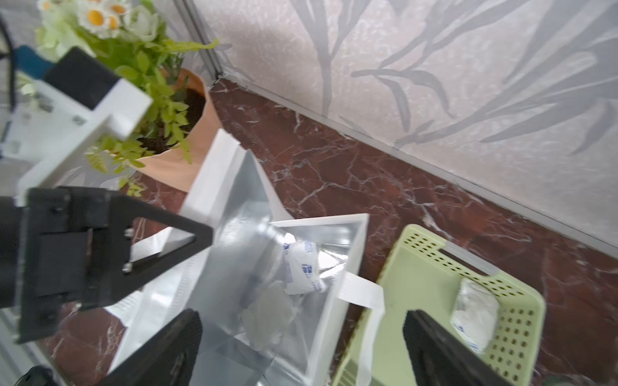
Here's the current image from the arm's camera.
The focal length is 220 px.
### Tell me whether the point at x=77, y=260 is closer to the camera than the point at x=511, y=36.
Yes.

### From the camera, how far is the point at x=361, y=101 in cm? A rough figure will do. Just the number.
50

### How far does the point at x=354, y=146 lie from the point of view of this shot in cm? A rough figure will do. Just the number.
54

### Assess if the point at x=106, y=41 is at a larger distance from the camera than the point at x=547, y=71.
No.

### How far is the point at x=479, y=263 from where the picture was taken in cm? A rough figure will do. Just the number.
35

